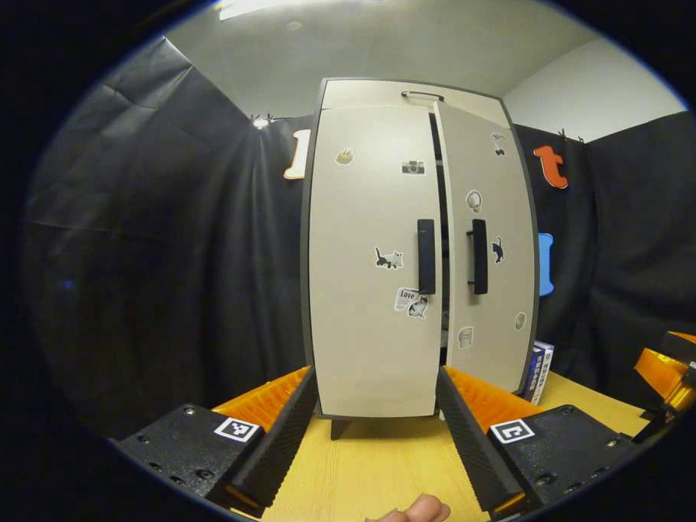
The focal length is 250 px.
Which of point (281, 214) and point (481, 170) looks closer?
point (481, 170)

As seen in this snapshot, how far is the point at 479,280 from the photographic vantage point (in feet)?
1.17

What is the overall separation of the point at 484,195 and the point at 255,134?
1137mm

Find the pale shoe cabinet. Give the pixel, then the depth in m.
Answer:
[379,253], 0.429 m

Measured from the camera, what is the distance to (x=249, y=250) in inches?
38.12

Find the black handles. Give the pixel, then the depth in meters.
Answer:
(427, 256), 0.411 meters

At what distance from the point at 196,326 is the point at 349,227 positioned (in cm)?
60.0

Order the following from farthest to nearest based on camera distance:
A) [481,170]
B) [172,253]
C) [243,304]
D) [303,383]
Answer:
1. [243,304]
2. [172,253]
3. [481,170]
4. [303,383]

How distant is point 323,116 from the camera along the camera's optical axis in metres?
0.46

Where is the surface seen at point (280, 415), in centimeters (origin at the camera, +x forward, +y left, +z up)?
(8.5, 3.3, -7.8)

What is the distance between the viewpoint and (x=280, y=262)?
97.7 centimetres

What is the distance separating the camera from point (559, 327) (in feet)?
2.38

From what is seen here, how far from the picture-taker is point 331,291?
0.43 m

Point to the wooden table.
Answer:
[372,466]

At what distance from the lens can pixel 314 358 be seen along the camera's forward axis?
428 mm

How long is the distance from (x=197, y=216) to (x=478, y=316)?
32.73 inches

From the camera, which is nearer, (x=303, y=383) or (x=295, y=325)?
(x=303, y=383)

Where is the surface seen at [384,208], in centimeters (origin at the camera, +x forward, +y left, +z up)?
(43.4, -6.6, 11.1)

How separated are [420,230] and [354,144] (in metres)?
0.24

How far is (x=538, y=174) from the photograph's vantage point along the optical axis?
0.81 metres

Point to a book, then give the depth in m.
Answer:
[539,371], 0.401 m
